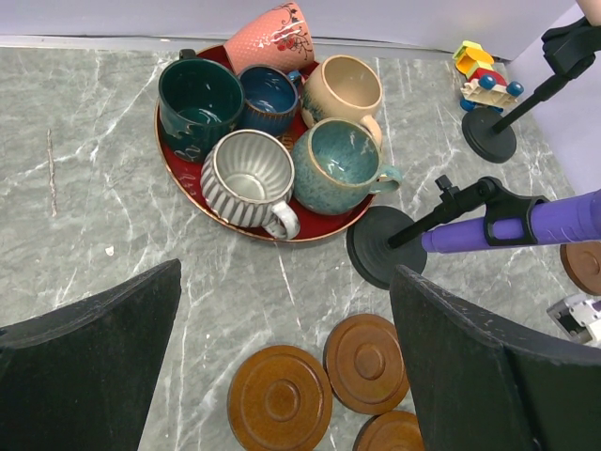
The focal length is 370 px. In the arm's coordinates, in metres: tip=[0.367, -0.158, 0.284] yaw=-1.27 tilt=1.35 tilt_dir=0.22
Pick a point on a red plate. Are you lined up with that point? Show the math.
Red plate: at (315, 225)
Spot straight below the gripper: (207, 351)
Offset right in the image ≈ 0.111 m
Offset up in the image ≈ 0.155 m
Image right, in the arm's axes = (cos(yaw), sin(yaw)) = (cos(-1.27), sin(-1.27)) = (0.296, -0.955)
Image up, in the arm's axes = (-sin(yaw), cos(yaw)) = (0.955, 0.296)
Move = offset right × image right + offset up × image up = 0.111 × (0.296, -0.955) + 0.155 × (0.955, 0.296) = (0.181, -0.060) m
Goal = tip + move = (0.367, -0.158) + (0.181, -0.060) = (0.548, -0.218) m
Distance to move = √(0.181² + (-0.060)²) = 0.191 m
Lined up (within 0.02 m)? 0.191 ≥ 0.02, so no
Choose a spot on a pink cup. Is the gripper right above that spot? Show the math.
Pink cup: at (276, 39)
Spot straight below the gripper: (207, 351)
Offset right in the image ≈ 0.027 m
Offset up in the image ≈ 0.358 m
Image right, in the arm's axes = (cos(yaw), sin(yaw)) = (cos(-1.27), sin(-1.27)) = (0.296, -0.955)
Image up, in the arm's axes = (-sin(yaw), cos(yaw)) = (0.955, 0.296)
Move = offset right × image right + offset up × image up = 0.027 × (0.296, -0.955) + 0.358 × (0.955, 0.296) = (0.350, 0.080) m
Goal = tip + move = (0.367, -0.158) + (0.350, 0.080) = (0.717, -0.078) m
Distance to move = √(0.350² + 0.080²) = 0.359 m
Lined up (within 0.02 m)? 0.359 ≥ 0.02, so no
